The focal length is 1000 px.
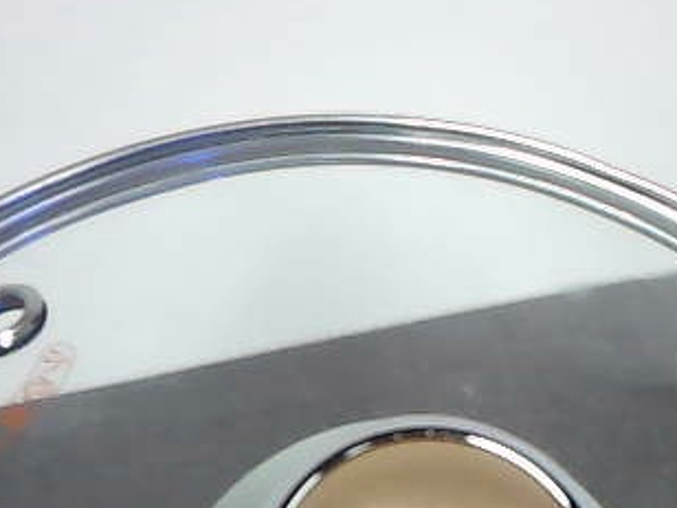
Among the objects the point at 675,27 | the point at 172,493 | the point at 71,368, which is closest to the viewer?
the point at 172,493

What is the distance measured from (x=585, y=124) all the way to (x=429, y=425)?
0.71 m

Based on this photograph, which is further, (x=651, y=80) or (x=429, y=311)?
(x=429, y=311)

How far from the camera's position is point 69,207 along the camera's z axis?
24.4 cm

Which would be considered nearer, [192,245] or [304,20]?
[304,20]

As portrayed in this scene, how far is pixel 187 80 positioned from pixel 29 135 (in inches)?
4.63

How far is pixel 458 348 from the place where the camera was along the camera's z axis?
81.7cm

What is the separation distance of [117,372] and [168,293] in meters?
0.08

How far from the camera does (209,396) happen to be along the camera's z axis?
81.4 centimetres

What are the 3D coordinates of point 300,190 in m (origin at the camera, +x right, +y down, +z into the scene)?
(-0.029, -0.049, 0.794)

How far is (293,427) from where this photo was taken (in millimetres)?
760

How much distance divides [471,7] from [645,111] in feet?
0.55

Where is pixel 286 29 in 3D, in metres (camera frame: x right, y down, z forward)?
(-0.035, -0.157, 0.734)

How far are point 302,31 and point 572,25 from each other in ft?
0.66

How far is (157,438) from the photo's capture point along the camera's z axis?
77.6 cm

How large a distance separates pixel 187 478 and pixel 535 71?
40.1cm

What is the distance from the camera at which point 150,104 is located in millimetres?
743

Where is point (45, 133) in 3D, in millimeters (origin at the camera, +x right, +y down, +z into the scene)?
(-206, -84, 743)

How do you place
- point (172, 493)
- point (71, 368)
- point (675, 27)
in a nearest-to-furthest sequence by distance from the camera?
point (172, 493)
point (675, 27)
point (71, 368)

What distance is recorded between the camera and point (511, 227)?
0.84 m

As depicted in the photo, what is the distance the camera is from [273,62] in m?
0.74

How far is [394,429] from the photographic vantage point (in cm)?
11.4
